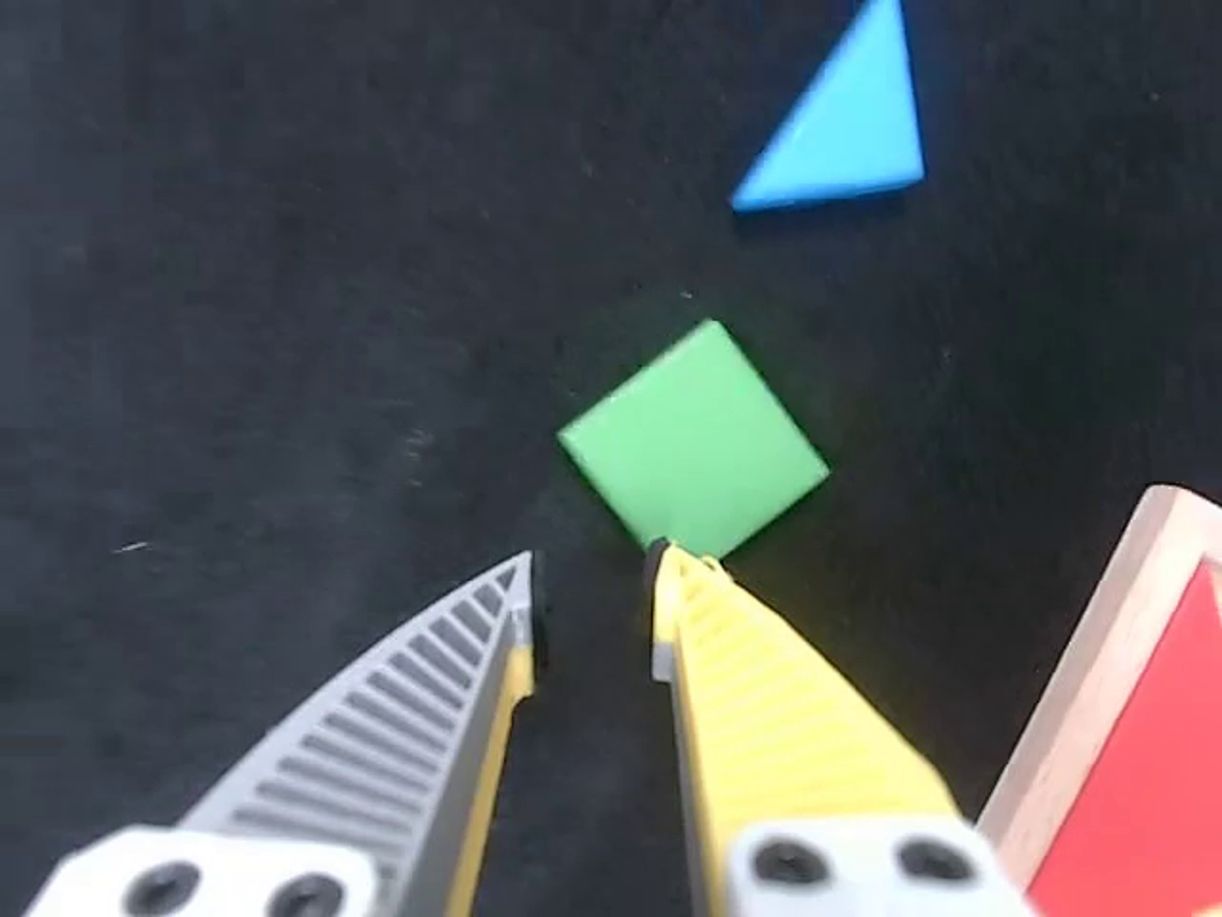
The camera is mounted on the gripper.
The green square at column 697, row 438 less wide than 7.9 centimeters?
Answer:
Yes.
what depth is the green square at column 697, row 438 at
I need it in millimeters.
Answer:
153
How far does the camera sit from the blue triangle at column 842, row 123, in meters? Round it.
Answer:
0.16
